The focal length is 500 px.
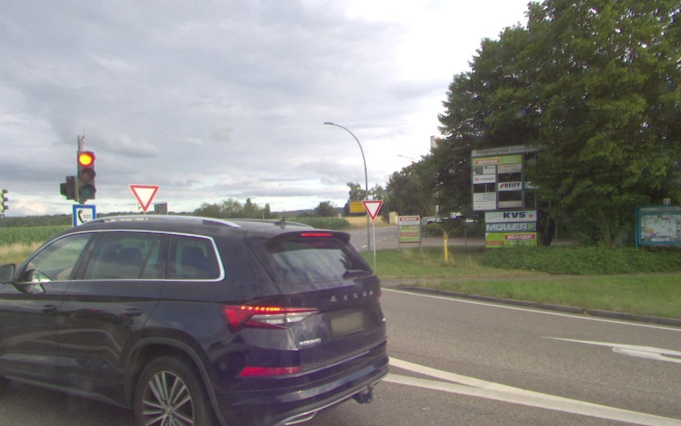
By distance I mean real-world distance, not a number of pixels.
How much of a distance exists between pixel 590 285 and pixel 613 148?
23.7ft

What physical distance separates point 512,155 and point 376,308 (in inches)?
1116

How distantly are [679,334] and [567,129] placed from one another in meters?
14.5

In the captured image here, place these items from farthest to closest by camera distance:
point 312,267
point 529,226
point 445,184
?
point 445,184 > point 529,226 > point 312,267

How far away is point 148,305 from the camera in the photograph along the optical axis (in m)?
3.49

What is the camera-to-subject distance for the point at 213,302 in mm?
3191

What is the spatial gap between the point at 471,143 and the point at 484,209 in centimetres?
406

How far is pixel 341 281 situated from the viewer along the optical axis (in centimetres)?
351

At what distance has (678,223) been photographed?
19.4 metres

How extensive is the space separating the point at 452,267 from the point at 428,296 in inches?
281

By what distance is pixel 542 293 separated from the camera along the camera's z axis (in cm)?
1153

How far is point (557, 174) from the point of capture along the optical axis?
79.3 feet

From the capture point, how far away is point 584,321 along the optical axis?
9061mm

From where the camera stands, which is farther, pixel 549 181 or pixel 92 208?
pixel 549 181

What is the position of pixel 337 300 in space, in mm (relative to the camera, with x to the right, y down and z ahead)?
(-24, 570, 3378)

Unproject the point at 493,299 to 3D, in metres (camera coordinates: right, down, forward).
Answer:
(3.53, 1.93, 11.59)

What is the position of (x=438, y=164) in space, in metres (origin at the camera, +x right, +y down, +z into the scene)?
(5.28, -2.49, 27.38)

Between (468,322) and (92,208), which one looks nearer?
(468,322)

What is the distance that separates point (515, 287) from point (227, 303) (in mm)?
11006

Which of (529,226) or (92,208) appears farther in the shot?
(529,226)

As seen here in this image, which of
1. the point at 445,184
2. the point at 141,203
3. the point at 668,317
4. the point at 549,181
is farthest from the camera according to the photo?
the point at 445,184

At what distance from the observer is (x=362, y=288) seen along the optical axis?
365cm

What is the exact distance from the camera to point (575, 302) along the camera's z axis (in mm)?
10636
